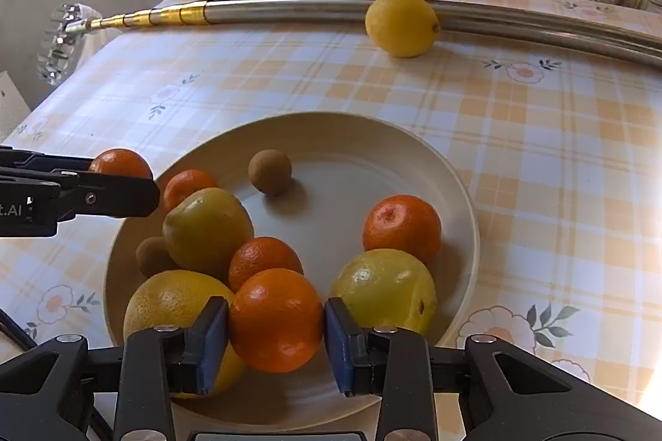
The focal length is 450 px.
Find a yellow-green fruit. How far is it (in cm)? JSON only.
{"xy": [385, 287], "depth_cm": 16.9}
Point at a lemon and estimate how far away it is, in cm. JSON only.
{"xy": [402, 22], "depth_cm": 32.2}
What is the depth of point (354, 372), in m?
0.093
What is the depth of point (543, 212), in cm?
22.2
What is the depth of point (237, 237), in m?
0.219
